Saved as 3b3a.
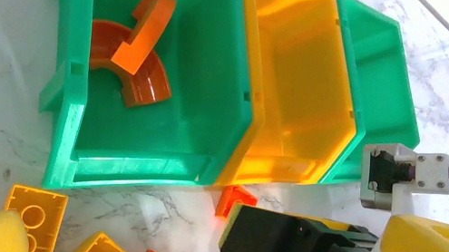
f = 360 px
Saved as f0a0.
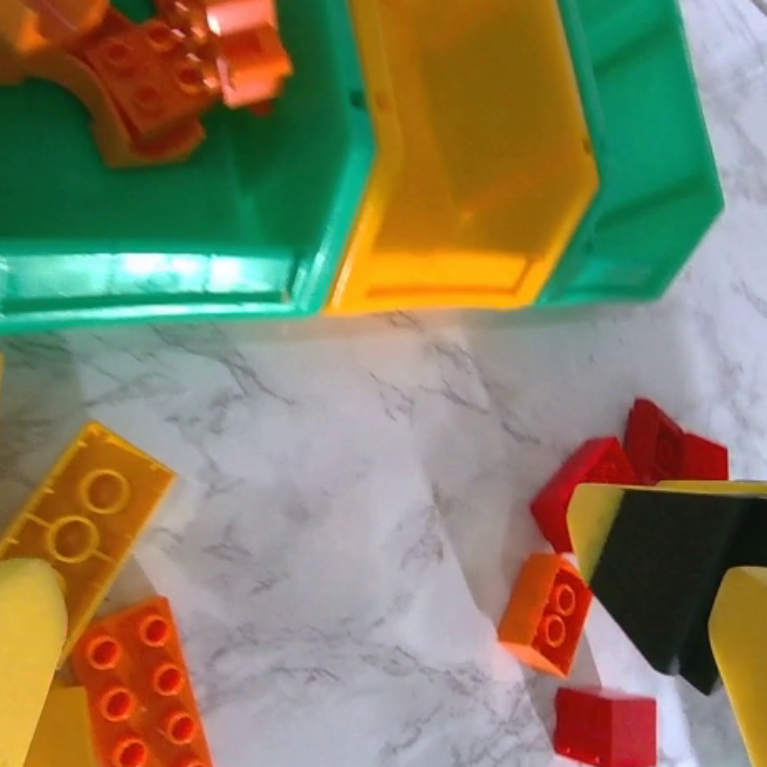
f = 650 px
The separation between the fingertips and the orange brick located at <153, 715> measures fifteen centimetres.
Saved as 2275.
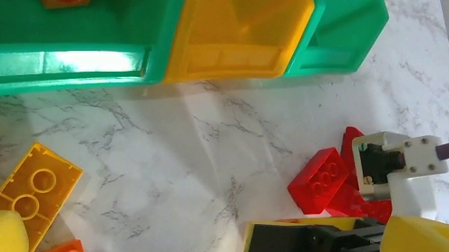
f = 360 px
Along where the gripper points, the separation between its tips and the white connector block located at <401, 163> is nine centimetres.
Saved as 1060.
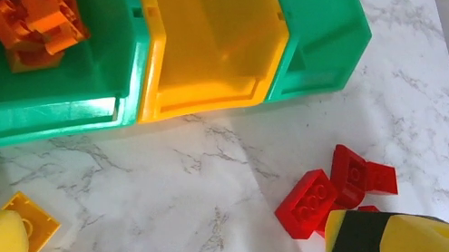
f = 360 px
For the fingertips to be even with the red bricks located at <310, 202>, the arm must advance eighteen centimetres.
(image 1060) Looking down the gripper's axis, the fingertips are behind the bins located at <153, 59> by fourteen centimetres.
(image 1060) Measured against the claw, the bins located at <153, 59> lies left.
